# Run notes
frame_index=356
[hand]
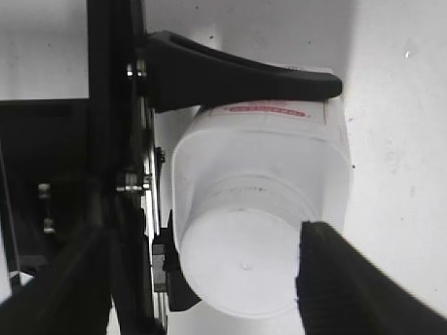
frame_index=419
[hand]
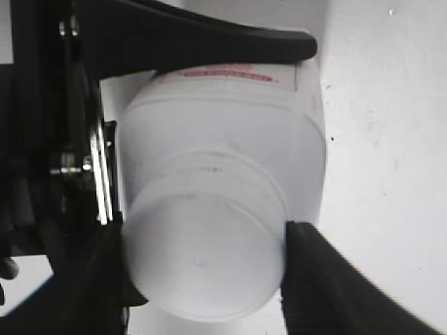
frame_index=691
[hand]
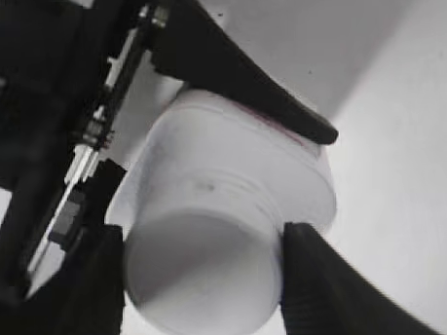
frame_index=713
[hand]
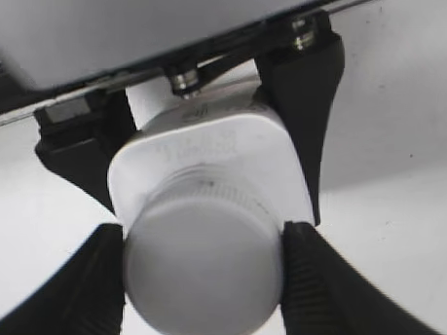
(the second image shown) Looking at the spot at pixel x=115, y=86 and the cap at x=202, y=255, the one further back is the spot at pixel x=115, y=86.
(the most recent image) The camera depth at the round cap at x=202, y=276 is 11 centimeters.
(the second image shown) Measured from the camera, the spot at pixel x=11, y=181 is 13 centimeters away.
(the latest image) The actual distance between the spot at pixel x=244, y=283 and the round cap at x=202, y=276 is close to 1 centimeter.
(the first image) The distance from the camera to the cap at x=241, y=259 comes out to 13 centimeters.
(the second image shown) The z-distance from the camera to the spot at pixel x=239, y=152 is 11 centimeters.
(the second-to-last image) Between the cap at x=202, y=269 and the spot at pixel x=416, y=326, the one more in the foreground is the spot at pixel x=416, y=326.
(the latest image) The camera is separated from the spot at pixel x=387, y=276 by 24 centimeters.
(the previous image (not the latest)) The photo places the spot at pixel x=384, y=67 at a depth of 21 centimeters.
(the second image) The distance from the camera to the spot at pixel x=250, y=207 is 10 centimeters.
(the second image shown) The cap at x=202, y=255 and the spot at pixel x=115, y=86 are 14 centimeters apart.
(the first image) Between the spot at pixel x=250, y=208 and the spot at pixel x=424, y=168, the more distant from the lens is the spot at pixel x=424, y=168.
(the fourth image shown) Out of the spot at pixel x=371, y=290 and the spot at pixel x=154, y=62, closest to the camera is the spot at pixel x=371, y=290.
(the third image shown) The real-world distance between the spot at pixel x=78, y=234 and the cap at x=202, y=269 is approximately 7 centimeters.
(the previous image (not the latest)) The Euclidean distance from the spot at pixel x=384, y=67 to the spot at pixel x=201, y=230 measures 14 centimeters.
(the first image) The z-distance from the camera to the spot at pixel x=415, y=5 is 21 centimeters.
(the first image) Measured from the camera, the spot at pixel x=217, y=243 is 13 centimeters away.
